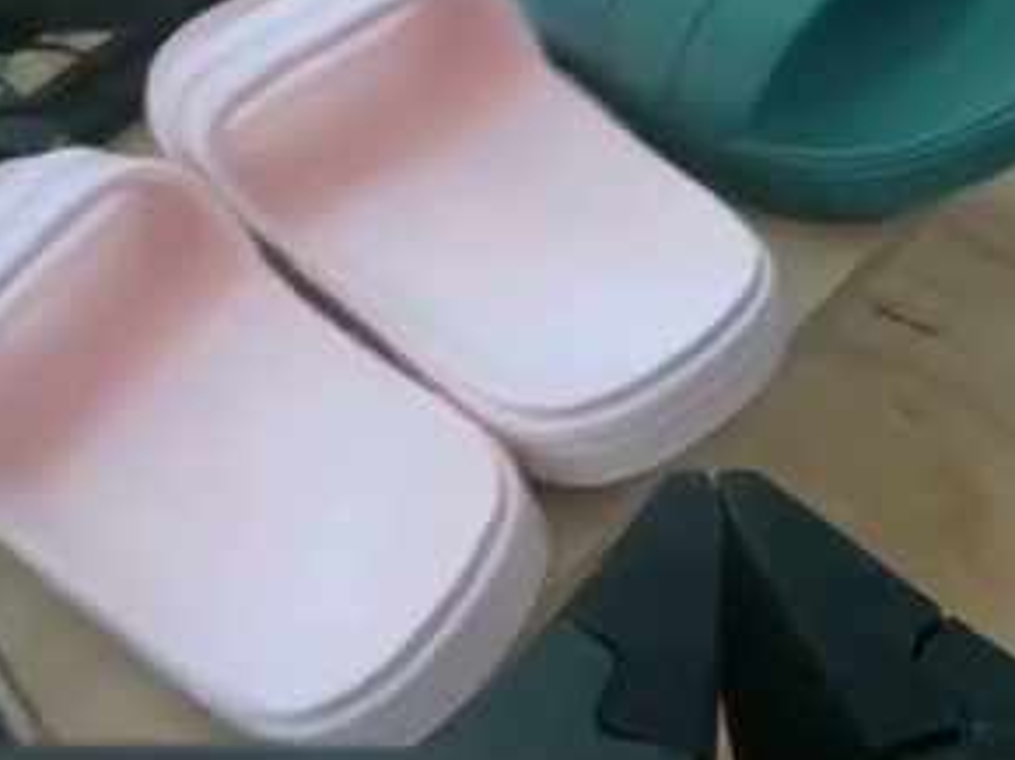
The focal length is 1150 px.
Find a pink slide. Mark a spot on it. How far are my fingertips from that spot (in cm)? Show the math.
Where the fingertips would meet: at (713, 510), depth ≈ 10.9 cm
Pink slide: at (232, 485), depth ≈ 24.7 cm
Ahead = object depth − fingertip depth = 24.7 − 10.9 = 13.8 cm
Right of the fingertips ≈ -9.1 cm
Down from the fingertips ≈ 1.8 cm
Distance = √(ahead² + right² + down²) = √(13.8² + (-9.1)² + 1.8²) = 16.6 cm
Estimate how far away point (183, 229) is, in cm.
28.2
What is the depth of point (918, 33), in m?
0.29
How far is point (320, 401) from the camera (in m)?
0.25
